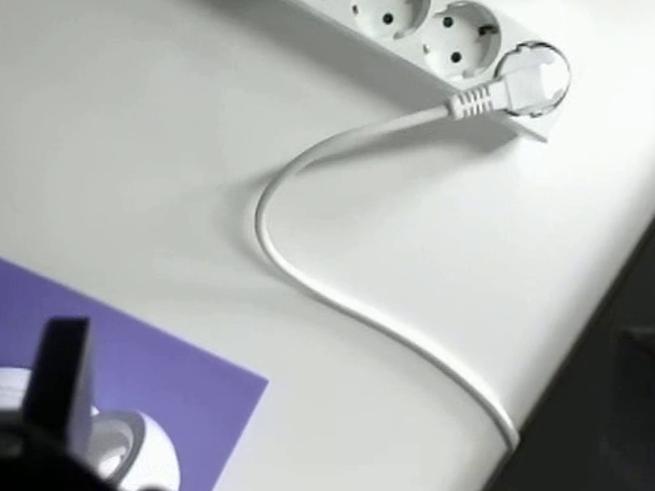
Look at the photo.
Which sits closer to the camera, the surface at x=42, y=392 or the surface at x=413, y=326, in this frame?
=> The surface at x=42, y=392.
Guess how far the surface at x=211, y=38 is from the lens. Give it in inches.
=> About 20.7 in.
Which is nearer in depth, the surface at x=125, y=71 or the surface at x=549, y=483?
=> The surface at x=125, y=71.
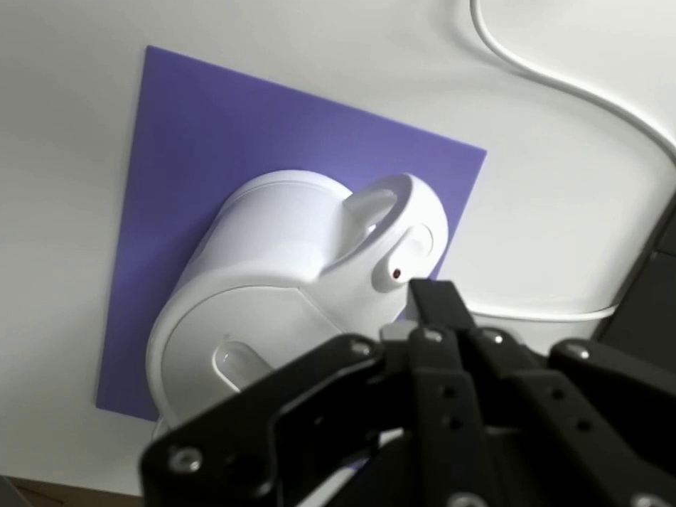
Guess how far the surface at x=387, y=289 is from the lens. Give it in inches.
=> About 9.6 in.
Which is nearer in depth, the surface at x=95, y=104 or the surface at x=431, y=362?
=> The surface at x=431, y=362.
